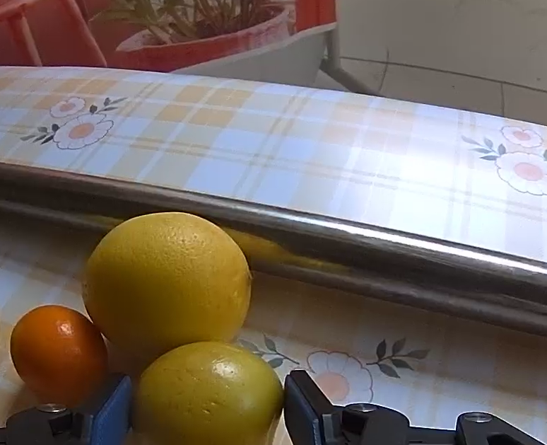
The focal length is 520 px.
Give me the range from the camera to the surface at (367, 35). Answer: around 1250 mm
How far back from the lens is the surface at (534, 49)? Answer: around 1144 mm
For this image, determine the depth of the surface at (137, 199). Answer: around 229 mm
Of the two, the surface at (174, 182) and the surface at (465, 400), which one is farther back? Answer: the surface at (174, 182)
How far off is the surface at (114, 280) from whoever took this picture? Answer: around 176 mm
